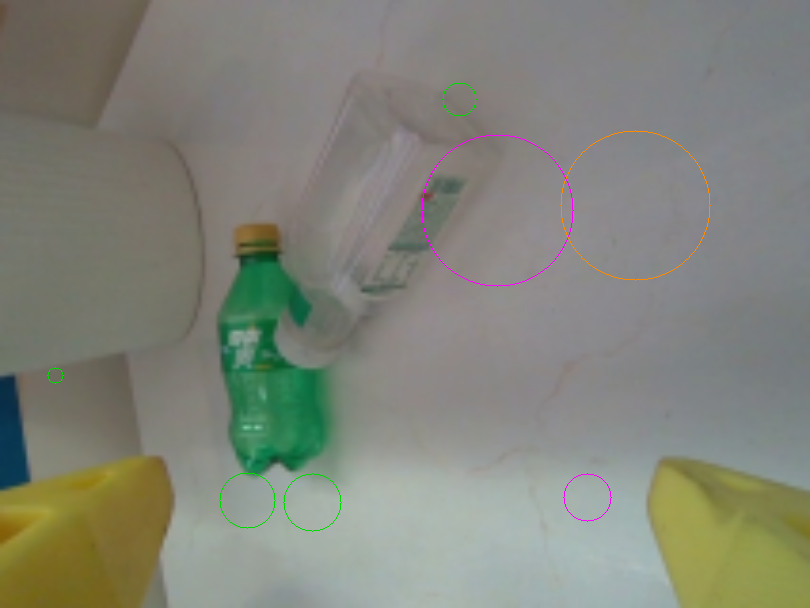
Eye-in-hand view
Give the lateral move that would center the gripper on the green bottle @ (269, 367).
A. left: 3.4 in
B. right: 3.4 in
A.
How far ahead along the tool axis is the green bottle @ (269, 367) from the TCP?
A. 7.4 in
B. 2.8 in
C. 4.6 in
A.
